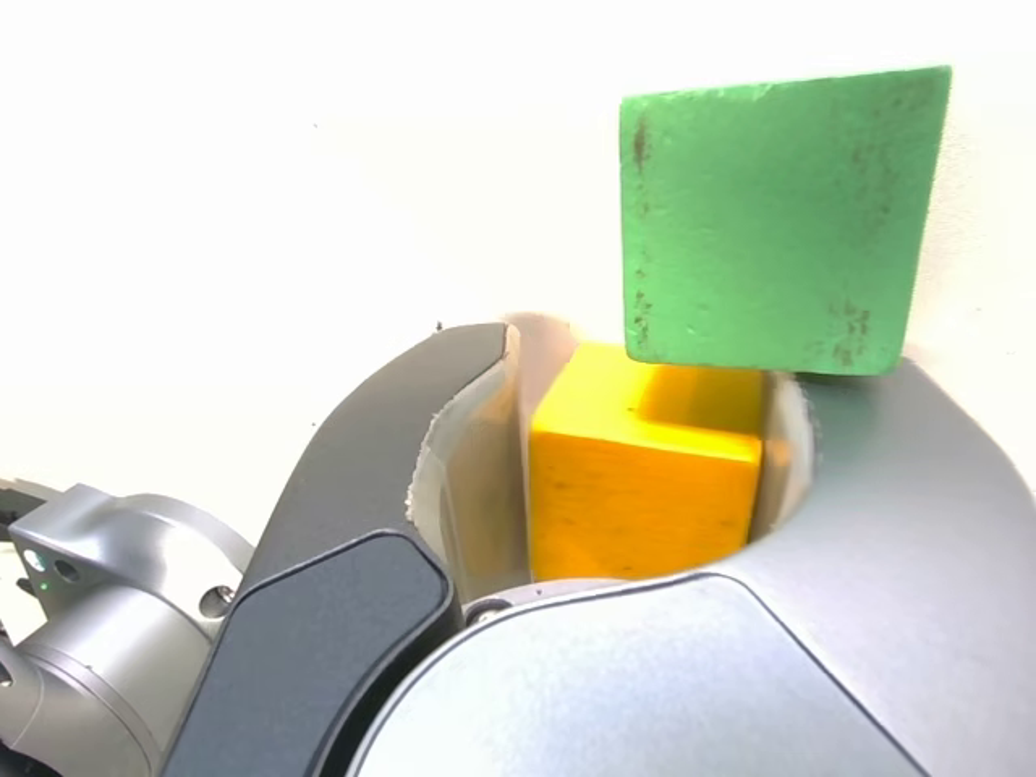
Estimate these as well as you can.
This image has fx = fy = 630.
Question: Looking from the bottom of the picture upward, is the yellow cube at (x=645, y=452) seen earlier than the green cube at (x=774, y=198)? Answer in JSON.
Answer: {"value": "yes"}

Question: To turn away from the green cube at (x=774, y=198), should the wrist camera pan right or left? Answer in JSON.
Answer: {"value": "left"}

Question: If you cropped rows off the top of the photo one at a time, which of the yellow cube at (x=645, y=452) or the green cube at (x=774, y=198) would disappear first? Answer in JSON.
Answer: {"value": "the green cube"}

